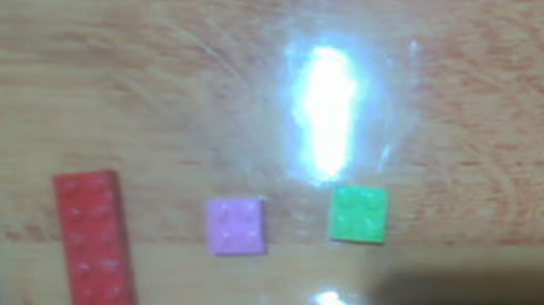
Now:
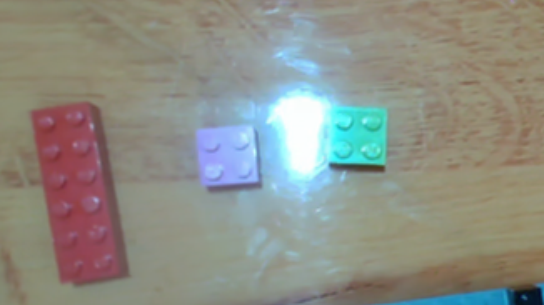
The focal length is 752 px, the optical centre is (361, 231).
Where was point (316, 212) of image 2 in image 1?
[316, 281]
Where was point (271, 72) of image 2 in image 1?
[279, 145]
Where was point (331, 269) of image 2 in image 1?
out of view
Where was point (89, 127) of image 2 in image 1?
[107, 194]
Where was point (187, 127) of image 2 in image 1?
[200, 193]
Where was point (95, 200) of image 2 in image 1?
[111, 264]
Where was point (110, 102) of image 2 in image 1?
[129, 166]
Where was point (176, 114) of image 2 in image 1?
[189, 180]
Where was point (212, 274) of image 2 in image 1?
out of view
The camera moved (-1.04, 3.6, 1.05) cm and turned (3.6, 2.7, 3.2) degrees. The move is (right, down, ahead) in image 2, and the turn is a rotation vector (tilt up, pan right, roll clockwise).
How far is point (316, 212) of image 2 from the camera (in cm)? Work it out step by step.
In image 1: (316, 281)
Lens distortion: small
Corrected for the turn = (316, 281) rotated by (-3.6, -2.7, -3.2) degrees = (284, 332)
Parallax in y = 332 − 212 = 120 px
Pixels from centre = 332 − 231 = 101 px
Depth = (focal length × move down − pixels from centre × move ahead) ÷ parallax = (752 × 3.6 − 101 × 1.05) ÷ 120 = (2707.2 − 106.05) ÷ 120 = 2601.15 ÷ 120 = 21.7 cm
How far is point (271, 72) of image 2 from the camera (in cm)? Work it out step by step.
In image 1: (279, 145)
Lens distortion: small
Corrected for the turn = (279, 145) rotated by (-3.6, -2.7, -3.2) degrees = (240, 198)
Parallax in y = 198 − 72 = 126 px
Pixels from centre = 198 − 231 = -33 px
Depth = (focal length × move down − pixels from centre × move ahead) ÷ parallax = (752 × 3.6 − (-33) × 1.05) ÷ 126 = (2707.2 − (-34.65)) ÷ 126 = 2741.85 ÷ 126 = 21.8 cm
